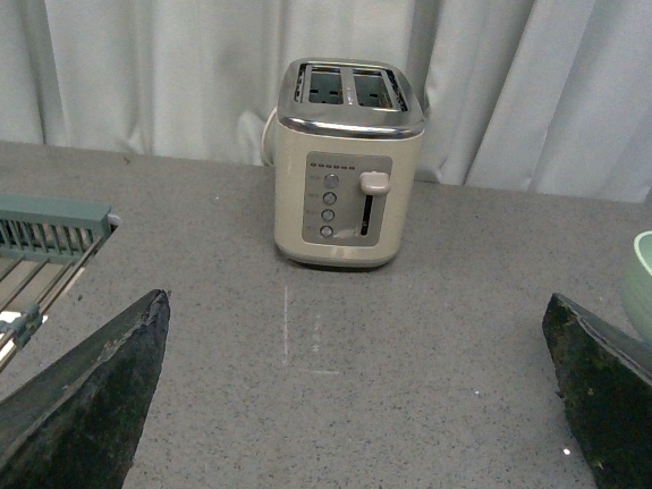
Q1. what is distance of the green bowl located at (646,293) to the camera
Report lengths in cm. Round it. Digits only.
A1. 31

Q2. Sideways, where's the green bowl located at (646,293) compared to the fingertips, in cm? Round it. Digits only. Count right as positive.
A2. 22

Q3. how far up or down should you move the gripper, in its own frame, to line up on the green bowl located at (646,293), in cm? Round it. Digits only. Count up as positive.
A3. -13

